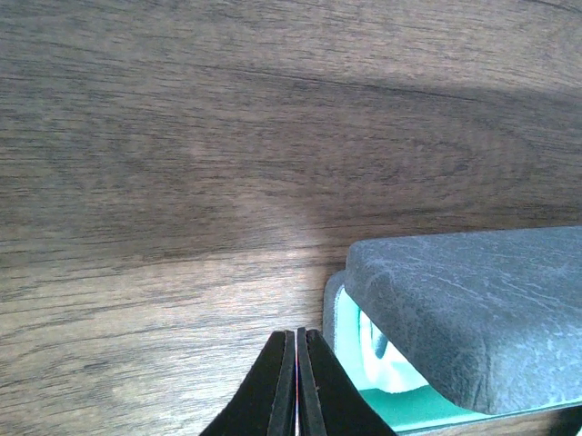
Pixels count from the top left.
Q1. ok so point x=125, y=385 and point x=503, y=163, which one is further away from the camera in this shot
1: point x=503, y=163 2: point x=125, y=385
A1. 1

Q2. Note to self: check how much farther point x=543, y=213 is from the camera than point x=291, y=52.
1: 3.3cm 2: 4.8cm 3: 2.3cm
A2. 1

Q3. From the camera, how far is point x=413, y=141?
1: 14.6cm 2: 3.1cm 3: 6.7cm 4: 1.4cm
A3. 1

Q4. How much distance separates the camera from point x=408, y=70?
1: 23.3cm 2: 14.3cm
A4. 2

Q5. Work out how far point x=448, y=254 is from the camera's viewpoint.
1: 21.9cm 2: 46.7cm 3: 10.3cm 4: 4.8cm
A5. 3

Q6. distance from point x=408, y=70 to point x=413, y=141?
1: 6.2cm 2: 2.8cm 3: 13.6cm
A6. 2

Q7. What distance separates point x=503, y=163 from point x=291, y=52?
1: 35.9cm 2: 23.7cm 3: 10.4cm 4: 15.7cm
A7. 3

